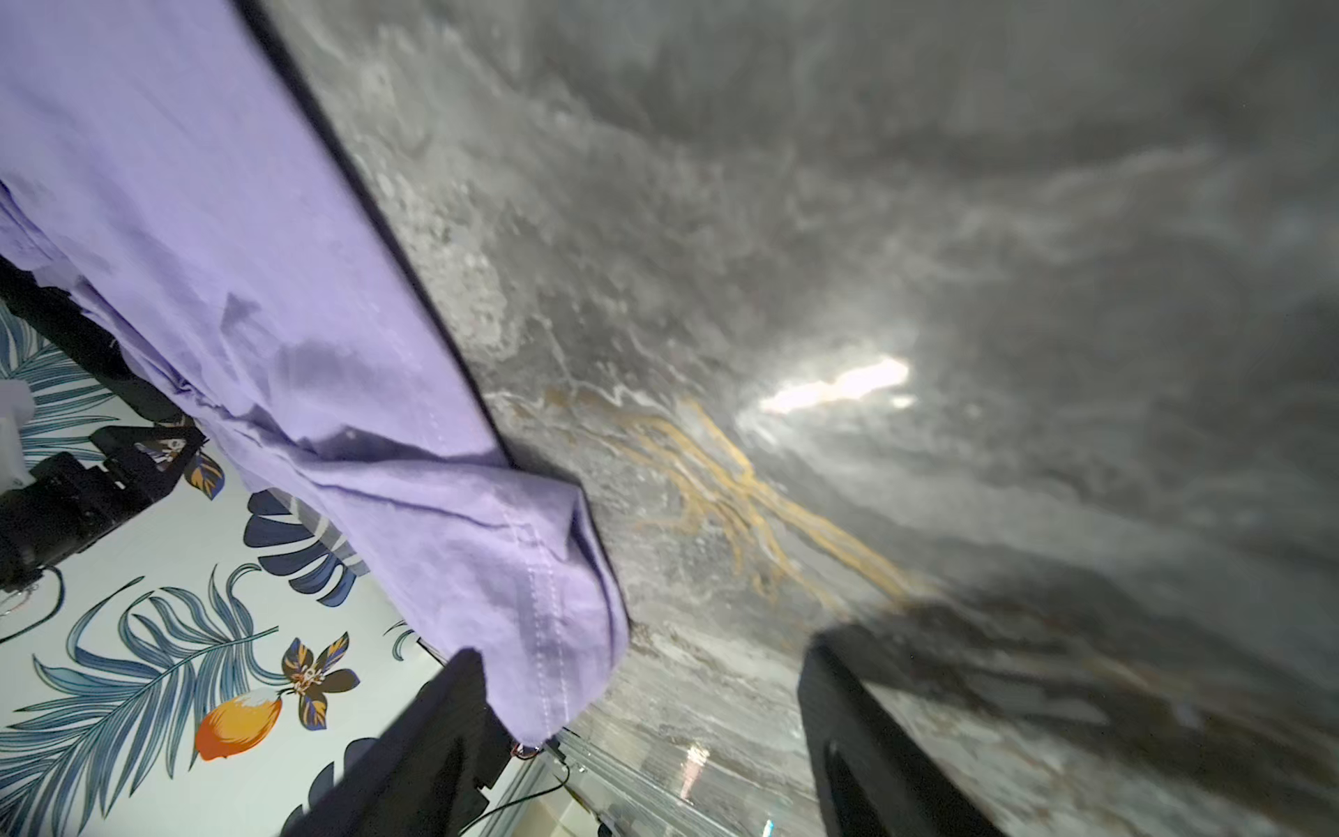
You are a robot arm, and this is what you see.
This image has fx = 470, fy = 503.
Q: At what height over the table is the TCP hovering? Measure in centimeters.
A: 1.9 cm
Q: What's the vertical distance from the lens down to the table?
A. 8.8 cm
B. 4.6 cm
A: B
